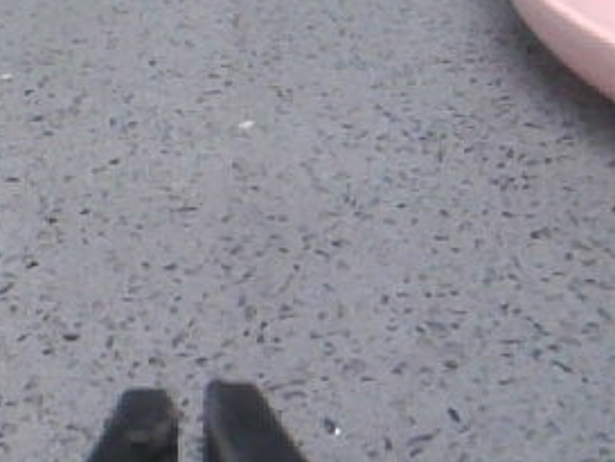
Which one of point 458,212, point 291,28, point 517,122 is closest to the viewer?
point 458,212

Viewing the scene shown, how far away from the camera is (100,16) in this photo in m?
0.301

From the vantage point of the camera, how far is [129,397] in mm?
110

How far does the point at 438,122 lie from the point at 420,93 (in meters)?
0.014

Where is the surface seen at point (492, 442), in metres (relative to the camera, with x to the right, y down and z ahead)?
(0.029, 0.034, 0.182)

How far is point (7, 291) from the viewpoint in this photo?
0.665 ft

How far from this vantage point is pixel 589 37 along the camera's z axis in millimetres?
256

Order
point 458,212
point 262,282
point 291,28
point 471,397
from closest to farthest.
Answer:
point 471,397
point 262,282
point 458,212
point 291,28

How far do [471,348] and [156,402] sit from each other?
100 mm

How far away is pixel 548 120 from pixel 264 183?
0.241ft

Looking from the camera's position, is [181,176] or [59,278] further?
[181,176]

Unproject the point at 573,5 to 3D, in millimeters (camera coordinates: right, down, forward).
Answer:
(71, -61, 308)

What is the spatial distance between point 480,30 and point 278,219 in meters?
0.107

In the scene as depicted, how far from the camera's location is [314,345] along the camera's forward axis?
7.76 inches

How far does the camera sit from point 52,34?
0.948ft

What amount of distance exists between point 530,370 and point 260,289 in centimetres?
5.0

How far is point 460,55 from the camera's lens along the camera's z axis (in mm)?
292

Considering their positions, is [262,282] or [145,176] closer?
[262,282]

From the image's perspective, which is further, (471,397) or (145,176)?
(145,176)

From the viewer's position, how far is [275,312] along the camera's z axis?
20.4cm

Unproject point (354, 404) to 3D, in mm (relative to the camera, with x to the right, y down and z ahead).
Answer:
(8, 29, 187)

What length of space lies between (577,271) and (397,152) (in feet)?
0.168

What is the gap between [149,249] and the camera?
216 millimetres
